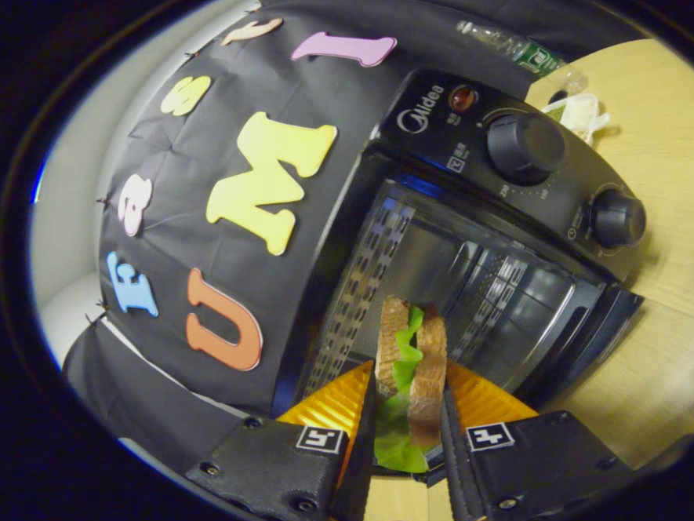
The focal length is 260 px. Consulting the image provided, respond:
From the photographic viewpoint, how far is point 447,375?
0.351 feet

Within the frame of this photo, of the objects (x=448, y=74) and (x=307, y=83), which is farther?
(x=307, y=83)

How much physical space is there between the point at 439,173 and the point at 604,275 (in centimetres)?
12.3

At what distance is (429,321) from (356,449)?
7.9cm

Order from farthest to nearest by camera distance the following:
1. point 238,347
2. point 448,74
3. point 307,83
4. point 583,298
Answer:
point 238,347, point 307,83, point 583,298, point 448,74

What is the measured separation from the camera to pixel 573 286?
0.11 metres

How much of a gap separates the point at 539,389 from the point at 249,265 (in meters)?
0.57

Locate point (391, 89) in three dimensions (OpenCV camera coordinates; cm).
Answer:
(6.9, -41.9, 41.9)

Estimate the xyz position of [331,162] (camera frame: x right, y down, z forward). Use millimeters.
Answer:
(-41, -231, 490)

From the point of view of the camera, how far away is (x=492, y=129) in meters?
0.08

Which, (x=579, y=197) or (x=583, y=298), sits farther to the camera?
(x=583, y=298)

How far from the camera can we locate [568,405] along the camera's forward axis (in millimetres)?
94

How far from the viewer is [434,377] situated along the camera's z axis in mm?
97

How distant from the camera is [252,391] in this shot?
0.63 meters

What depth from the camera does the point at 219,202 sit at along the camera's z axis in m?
0.55

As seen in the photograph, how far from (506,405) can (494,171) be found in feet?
0.37

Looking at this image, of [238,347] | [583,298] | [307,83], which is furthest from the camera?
[238,347]

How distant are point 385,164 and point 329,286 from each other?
0.07 metres

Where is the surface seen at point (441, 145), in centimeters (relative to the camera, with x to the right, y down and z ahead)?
(3.5, -5.2, 8.5)

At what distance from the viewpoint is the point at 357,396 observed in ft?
0.32

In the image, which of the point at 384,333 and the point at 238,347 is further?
the point at 238,347

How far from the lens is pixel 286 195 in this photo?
1.712 feet
